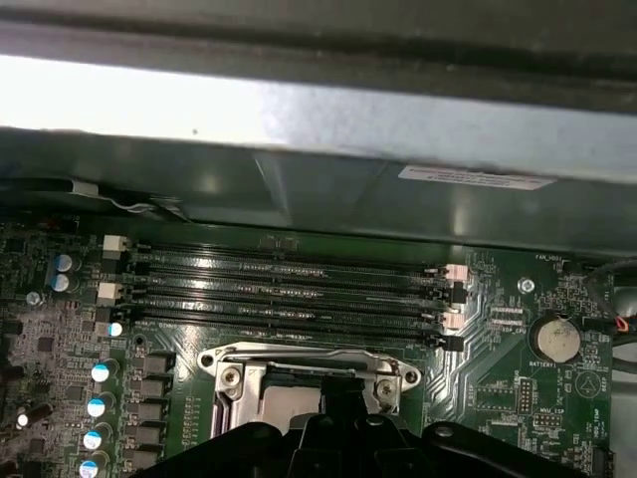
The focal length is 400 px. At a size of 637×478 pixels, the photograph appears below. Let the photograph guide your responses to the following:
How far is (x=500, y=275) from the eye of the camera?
0.613 feet

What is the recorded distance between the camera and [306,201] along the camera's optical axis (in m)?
0.122

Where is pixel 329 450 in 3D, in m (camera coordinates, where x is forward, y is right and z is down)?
(0.095, 0.003, 0.050)

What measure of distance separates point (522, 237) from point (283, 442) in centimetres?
12.4

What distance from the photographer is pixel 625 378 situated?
7.86 inches

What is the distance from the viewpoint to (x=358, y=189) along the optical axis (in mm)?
100

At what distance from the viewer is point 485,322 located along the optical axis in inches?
7.28

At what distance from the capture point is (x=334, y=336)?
181mm

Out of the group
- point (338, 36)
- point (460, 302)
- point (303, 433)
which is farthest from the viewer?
point (460, 302)

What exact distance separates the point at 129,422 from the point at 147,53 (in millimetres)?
184

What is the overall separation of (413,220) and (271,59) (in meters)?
0.113

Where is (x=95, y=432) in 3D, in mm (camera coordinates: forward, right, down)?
(169, -95, 82)

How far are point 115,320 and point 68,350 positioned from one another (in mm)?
34

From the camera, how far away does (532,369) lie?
0.184 metres

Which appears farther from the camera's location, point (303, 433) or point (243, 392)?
point (243, 392)

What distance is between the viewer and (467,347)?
0.604 ft

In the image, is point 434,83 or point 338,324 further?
point 338,324

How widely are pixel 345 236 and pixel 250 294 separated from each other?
5.2 centimetres

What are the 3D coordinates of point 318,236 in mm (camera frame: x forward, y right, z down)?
(185, 1, -3)

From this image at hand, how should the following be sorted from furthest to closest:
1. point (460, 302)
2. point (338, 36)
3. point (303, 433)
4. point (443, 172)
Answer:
point (460, 302) → point (303, 433) → point (443, 172) → point (338, 36)

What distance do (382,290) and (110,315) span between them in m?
0.118

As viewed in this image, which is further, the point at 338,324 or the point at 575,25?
the point at 338,324

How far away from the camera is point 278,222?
0.597 feet
